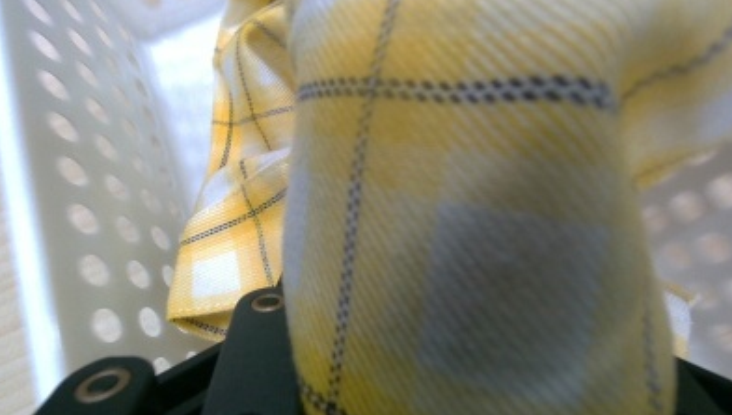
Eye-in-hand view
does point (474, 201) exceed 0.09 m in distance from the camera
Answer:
nope
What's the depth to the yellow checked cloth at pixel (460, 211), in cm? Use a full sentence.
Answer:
The distance between the lens and the yellow checked cloth at pixel (460, 211) is 5.2 cm.
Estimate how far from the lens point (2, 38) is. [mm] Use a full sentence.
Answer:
From where the picture was taken, point (2, 38) is about 103 mm away.
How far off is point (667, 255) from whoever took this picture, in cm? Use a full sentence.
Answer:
The estimated depth of point (667, 255) from the camera is 15.1 cm.
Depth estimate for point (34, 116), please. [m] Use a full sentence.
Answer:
Relative to the camera, point (34, 116) sits at a depth of 0.102 m.
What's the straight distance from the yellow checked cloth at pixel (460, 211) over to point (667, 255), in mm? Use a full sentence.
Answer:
As the crow flies, the yellow checked cloth at pixel (460, 211) to point (667, 255) is 144 mm.
